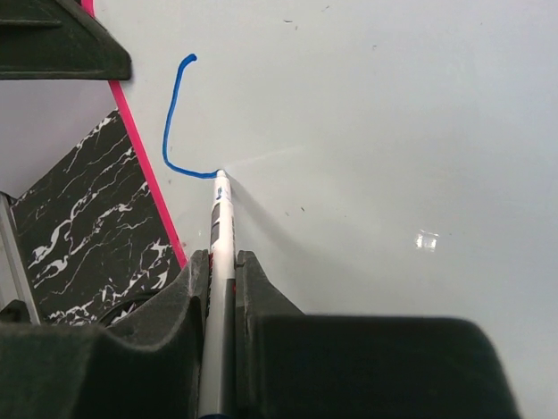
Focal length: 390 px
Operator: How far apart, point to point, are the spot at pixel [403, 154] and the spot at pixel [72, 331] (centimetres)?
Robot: About 15.6 cm, straight-line.
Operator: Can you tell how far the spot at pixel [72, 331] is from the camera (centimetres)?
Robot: It's 3.2 cm away.
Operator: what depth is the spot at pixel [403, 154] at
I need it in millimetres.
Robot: Looks like 167 mm.
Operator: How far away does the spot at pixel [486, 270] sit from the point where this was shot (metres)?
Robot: Looks like 0.184 m.
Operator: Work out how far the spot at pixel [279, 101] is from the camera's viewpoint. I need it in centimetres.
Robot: That's 16.9 cm.
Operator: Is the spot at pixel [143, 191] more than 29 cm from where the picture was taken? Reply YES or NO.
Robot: YES
